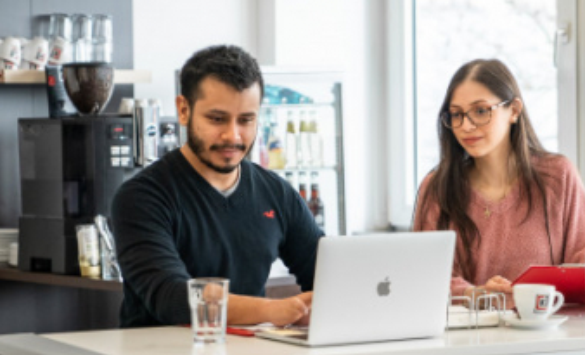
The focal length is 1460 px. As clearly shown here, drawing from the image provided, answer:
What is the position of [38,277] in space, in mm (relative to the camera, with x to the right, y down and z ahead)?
(-738, 293, 4346)

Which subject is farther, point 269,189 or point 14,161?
point 14,161

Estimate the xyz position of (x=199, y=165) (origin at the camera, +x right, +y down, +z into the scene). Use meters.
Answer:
(-0.21, -0.03, 3.37)

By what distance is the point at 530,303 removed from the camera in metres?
3.00

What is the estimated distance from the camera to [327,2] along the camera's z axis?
5.24 m

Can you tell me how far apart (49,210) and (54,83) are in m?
0.38

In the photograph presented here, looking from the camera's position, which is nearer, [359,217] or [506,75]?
[506,75]

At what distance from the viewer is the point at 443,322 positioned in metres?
2.88

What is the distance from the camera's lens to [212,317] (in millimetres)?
2823

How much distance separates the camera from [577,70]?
4916mm

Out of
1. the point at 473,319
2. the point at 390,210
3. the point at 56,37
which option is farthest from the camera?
the point at 390,210

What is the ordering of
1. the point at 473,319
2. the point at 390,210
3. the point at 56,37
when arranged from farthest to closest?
1. the point at 390,210
2. the point at 56,37
3. the point at 473,319

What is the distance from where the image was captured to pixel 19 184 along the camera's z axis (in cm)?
463

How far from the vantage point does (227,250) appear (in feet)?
11.0

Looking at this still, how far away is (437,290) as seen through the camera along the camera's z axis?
2.84m

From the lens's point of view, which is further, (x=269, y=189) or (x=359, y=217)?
(x=359, y=217)

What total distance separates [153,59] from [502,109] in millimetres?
1716

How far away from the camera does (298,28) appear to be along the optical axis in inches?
203

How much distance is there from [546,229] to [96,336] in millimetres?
1202

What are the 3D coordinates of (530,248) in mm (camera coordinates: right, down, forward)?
(585, 175, 3568)

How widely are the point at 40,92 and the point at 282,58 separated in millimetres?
877

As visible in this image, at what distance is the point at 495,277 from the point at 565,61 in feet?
5.94

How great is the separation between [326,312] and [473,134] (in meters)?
0.96
